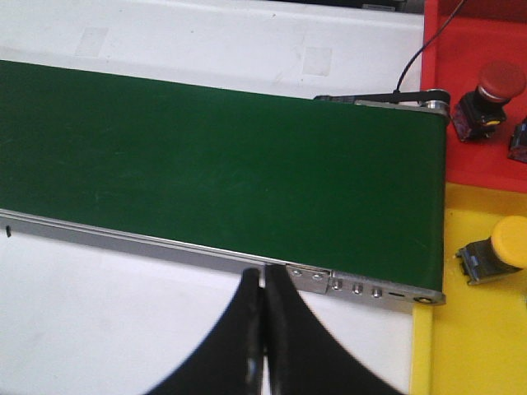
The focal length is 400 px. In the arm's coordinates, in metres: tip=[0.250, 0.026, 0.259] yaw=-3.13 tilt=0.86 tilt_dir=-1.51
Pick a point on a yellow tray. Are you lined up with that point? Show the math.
Yellow tray: pixel (469, 339)
Going straight down, the gripper lands at: (289, 371)
Error right in the image ≈ 0.146 m
Error up in the image ≈ 0.021 m
Image right, in the arm's axes = (cos(yaw), sin(yaw)) = (cos(-3.13), sin(-3.13)) = (-1.000, -0.012)
Image up, in the arm's axes = (-sin(yaw), cos(yaw)) = (0.012, -1.000)
Move = error right * image right + error up * image up = 0.146 * (-1.000, -0.012) + 0.021 * (0.012, -1.000) = (-0.146, -0.023) m
Goal = tip + move = (0.250, 0.026) + (-0.146, -0.023) = (0.104, 0.003) m
Length of the move = sqrt((-0.146)^2 + (-0.023)^2) = 0.148 m
Lined up (within 0.02 m)? 0.148 >= 0.02, so no
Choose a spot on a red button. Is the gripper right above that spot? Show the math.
Red button: pixel (502, 78)
Going straight down, the gripper lands at: (289, 371)
Error right in the image ≈ 0.190 m
Error up in the image ≈ 0.215 m
Image right, in the arm's axes = (cos(yaw), sin(yaw)) = (cos(-3.13), sin(-3.13)) = (-1.000, -0.012)
Image up, in the arm's axes = (-sin(yaw), cos(yaw)) = (0.012, -1.000)
Move = error right * image right + error up * image up = 0.190 * (-1.000, -0.012) + 0.215 * (0.012, -1.000) = (-0.187, -0.217) m
Goal = tip + move = (0.250, 0.026) + (-0.187, -0.217) = (0.063, -0.191) m
Length of the move = sqrt((-0.187)^2 + (-0.217)^2) = 0.286 m
Lined up (within 0.02 m)? 0.286 >= 0.02, so no
